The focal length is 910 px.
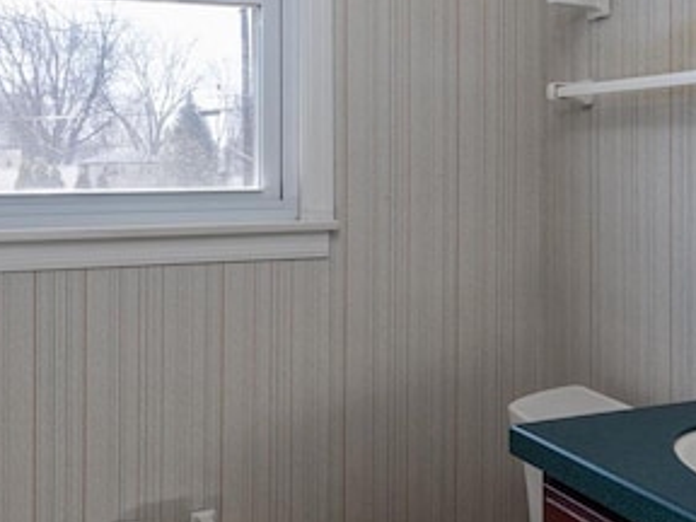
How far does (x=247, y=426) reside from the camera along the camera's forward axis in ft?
6.78

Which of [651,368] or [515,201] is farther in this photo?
[515,201]

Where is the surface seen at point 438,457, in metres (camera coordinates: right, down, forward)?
(0.22, 0.47, 2.26)

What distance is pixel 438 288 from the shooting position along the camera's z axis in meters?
2.22

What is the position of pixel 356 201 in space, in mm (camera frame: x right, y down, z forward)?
(22, -139, 2114)

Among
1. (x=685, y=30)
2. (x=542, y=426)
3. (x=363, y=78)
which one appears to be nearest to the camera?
(x=542, y=426)

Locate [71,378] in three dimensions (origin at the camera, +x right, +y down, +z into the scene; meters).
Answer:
(-0.56, 0.23, 1.94)

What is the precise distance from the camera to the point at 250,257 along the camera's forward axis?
2033mm

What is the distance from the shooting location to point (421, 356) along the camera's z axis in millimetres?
2215

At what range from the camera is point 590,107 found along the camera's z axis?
205cm

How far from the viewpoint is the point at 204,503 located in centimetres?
205

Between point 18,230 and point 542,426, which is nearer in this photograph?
point 542,426

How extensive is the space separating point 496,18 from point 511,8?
5 cm

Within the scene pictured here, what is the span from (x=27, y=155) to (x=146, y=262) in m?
0.33

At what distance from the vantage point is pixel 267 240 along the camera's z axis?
2.04m

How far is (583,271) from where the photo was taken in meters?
2.13

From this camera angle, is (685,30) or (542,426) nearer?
(542,426)

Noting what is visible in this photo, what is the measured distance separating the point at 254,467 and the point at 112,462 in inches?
12.0

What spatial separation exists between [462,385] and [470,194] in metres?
0.47

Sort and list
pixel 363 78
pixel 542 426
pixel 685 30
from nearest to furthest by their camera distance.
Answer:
pixel 542 426, pixel 685 30, pixel 363 78

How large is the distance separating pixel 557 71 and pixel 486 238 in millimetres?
447

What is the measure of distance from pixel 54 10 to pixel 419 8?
815 mm

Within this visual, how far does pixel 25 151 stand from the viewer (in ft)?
6.33
